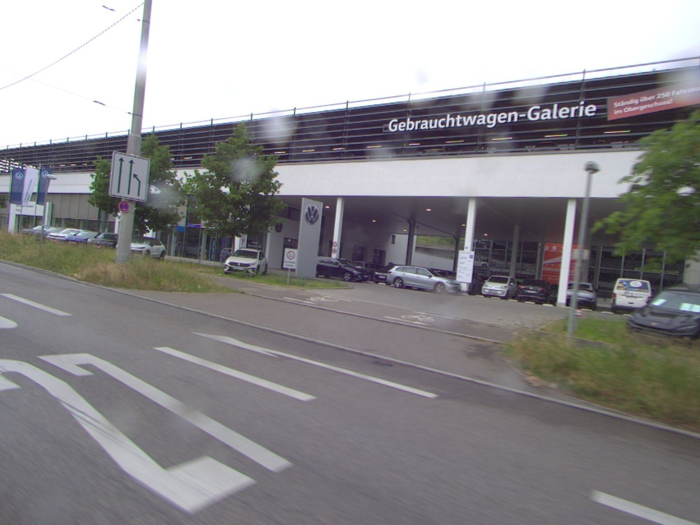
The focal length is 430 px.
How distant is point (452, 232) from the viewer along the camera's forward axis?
5050cm

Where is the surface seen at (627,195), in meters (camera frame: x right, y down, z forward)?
(5.05, -1.17, 7.74)

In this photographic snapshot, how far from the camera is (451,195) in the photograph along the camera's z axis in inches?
1100

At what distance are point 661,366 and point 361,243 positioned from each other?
157 ft

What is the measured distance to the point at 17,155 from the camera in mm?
68638

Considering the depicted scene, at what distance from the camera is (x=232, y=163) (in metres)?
26.0

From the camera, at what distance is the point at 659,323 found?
38.6 feet

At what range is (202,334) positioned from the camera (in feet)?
28.0

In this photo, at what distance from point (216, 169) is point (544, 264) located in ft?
150

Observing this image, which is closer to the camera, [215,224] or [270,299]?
[270,299]

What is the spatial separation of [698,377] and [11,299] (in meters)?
13.2

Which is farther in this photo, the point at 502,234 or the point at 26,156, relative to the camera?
the point at 26,156

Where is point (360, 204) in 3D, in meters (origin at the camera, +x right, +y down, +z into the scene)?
(0.91, -4.70, 36.65)

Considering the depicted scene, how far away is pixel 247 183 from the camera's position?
26.1 m

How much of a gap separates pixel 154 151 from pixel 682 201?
33.7 m

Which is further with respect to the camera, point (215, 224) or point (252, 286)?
point (215, 224)

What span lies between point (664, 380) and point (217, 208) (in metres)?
24.3

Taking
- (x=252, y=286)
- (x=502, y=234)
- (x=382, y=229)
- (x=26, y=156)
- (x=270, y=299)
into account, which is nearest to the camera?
(x=270, y=299)

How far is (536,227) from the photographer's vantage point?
1497 inches

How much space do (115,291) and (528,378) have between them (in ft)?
40.1

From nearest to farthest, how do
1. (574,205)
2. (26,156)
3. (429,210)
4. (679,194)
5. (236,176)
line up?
(679,194) → (574,205) → (236,176) → (429,210) → (26,156)

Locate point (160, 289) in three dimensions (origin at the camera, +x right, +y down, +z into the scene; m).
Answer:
(-6.44, 0.89, 14.88)

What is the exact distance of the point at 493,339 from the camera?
10760 millimetres
